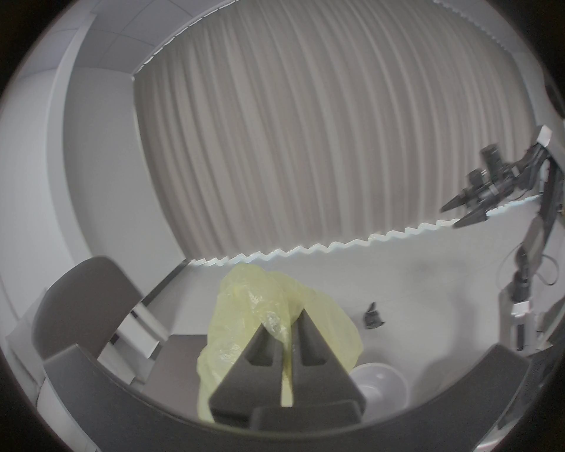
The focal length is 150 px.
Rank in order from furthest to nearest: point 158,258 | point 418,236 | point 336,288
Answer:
point 158,258
point 418,236
point 336,288

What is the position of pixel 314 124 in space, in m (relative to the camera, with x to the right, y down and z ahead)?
(0.244, -0.810, 1.054)

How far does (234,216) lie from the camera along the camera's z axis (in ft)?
4.954

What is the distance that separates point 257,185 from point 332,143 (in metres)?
0.738

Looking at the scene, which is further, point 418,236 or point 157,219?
point 157,219

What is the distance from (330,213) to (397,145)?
32.73 inches

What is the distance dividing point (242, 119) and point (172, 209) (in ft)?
4.331

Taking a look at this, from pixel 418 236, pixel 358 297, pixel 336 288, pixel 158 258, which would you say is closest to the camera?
pixel 358 297

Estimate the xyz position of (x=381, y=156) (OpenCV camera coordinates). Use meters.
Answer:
(0.799, -0.575, 1.045)

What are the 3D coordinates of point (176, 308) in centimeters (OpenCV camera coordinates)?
(-98.9, 75.2, 112.2)

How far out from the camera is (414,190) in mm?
1092

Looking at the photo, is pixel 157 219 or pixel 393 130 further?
pixel 157 219

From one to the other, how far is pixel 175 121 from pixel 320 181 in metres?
1.608

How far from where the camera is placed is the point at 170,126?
3.965ft

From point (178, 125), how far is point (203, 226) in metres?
1.135

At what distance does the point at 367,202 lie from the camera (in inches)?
48.09

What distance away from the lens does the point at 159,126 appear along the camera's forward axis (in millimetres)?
1217

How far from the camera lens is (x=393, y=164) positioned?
104.7cm

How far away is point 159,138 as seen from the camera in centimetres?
127.4

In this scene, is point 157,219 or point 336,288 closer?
point 336,288

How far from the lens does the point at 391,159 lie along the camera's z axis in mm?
1036

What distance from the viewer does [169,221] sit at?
5.519 ft

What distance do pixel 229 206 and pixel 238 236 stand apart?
332 millimetres
